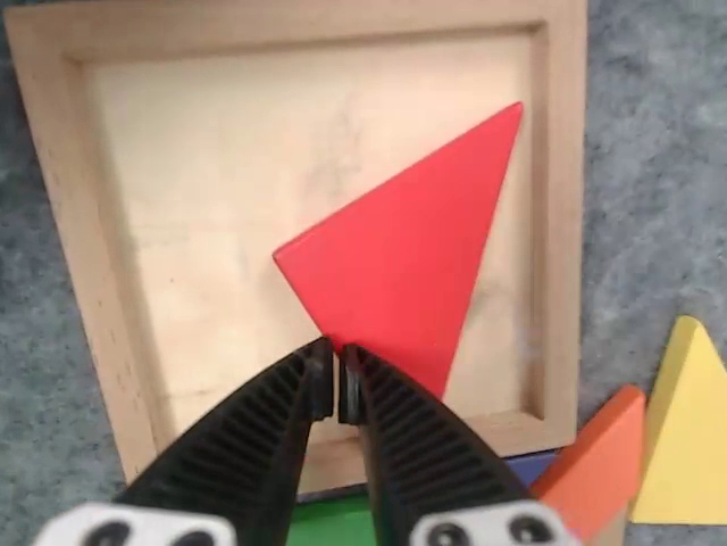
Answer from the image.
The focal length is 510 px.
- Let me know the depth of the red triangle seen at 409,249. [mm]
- 139 mm
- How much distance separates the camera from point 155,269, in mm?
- 133 mm
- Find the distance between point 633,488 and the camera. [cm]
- 16.9 cm
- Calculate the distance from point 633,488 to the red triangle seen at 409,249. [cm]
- 11.2 cm
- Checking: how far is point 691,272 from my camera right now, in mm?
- 160 mm
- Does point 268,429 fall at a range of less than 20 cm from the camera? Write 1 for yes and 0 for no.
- 1
